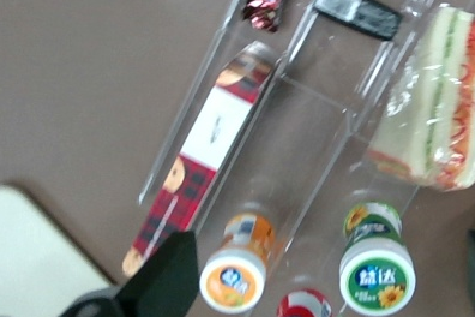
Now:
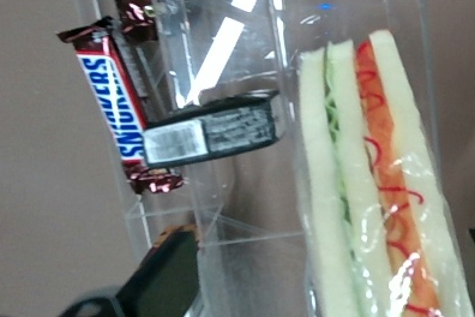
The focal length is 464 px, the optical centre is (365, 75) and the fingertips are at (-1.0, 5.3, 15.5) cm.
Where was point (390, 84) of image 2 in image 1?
out of view
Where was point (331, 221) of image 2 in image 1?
[431, 91]
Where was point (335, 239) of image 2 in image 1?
[429, 100]
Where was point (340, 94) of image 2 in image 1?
[457, 36]
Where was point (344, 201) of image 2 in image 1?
[440, 86]
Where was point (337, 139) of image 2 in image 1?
[448, 56]
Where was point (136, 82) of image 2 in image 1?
out of view
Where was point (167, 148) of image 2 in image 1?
[332, 3]
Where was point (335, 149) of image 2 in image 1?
[445, 60]
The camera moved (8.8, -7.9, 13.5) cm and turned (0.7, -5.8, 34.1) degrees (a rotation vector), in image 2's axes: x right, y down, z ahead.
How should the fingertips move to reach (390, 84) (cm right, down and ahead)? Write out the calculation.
Match in image 1: out of view, so can't triangulate
Depth ≈ 21.0 cm
Right of the camera = (x − centre x) × depth / focal length = (390 − 365) × 21.0 / 464 = 1.1 cm
Down from the camera = (y − centre y) × depth / focal length = (84 − 75) × 21.0 / 464 = 0.4 cm
Offset = (right, down, depth) − fingertips = (1.1, 0.4, 21.0) − (-1.0, 5.3, 15.5) = (2.1, -4.9, 5.5) cm
Would the fingertips close on that exact spot? no
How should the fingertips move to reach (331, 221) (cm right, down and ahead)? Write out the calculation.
Match in image 1: (431, 91)
Lens distortion: small
Without the rotation = (431, 91) rotated by (-0.7, 5.8, -34.1) degrees = (476, 42)
Parallax in y = 42 − 221 = -179 px
Pixels from centre = 42 − 75 = -33 px
Depth = (focal length × move down − pixels from centre × move ahead) / parallax = (464 × (-7.9) − (-33) × 13.5) / (-179) = (-3665.6 − (-445.5)) / (-179) = -3220.1 / (-179) = 18.0 cm
Right of the camera = (x − centre x) × depth / focal length = (331 − 365) × 18.0 / 464 = -1.3 cm
Down from the camera = (y − centre y) × depth / focal length = (221 − 75) × 18.0 / 464 = 5.7 cm
Offset = (right, down, depth) − fingertips = (-1.3, 5.7, 18.0) − (-1.0, 5.3, 15.5) = (-0.3, 0.4, 2.5) cm
Would the fingertips close on that exact spot? no
